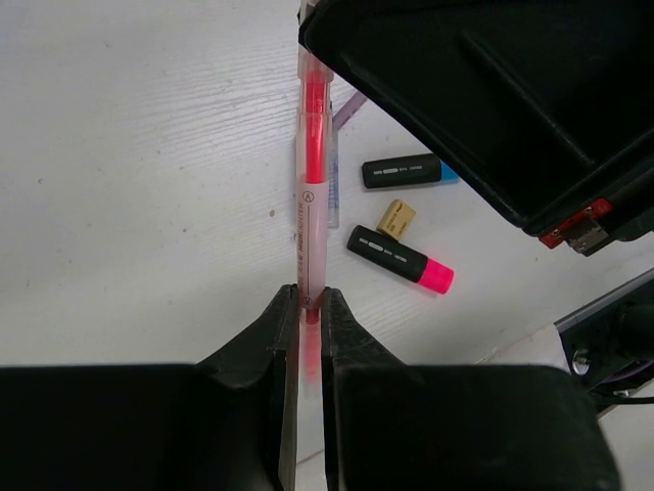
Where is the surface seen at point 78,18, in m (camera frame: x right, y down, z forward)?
(-0.182, -0.168, 0.287)

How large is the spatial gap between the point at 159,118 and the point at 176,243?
9.7cm

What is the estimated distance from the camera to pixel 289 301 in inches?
4.90

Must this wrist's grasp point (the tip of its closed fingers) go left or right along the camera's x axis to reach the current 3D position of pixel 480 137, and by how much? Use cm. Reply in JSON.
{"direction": "right", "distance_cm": 4.7}

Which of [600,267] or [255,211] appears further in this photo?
[600,267]

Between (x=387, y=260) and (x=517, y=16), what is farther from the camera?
(x=387, y=260)

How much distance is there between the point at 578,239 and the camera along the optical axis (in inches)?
4.40

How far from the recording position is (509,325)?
41.1 centimetres

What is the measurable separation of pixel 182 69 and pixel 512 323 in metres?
0.387

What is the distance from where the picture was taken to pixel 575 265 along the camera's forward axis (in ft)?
1.450

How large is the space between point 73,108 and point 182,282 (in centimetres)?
14.7

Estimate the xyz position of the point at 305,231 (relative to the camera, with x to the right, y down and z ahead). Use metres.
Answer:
(-0.008, -0.006, 0.131)

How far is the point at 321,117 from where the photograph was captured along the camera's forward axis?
11.5 centimetres

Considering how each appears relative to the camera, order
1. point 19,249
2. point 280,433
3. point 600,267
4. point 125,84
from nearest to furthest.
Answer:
point 280,433, point 19,249, point 125,84, point 600,267

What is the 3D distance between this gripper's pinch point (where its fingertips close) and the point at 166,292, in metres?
0.196

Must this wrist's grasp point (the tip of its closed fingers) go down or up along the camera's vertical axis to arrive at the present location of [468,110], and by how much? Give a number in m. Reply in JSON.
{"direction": "up", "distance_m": 0.053}

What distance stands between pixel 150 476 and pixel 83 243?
1.002 ft

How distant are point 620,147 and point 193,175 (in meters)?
0.279

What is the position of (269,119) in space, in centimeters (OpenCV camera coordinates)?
(-5.0, -10.9, 33.1)

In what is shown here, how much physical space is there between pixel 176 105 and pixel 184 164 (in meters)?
0.045

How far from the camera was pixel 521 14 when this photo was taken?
3.57 inches

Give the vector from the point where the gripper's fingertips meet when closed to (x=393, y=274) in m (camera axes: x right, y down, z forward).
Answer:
(0.065, 0.005, 0.218)

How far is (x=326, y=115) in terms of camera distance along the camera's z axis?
0.116 m

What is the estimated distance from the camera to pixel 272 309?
0.117m

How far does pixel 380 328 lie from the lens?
0.363 m

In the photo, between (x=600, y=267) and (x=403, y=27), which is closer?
(x=403, y=27)

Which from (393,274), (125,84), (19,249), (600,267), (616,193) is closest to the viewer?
(616,193)
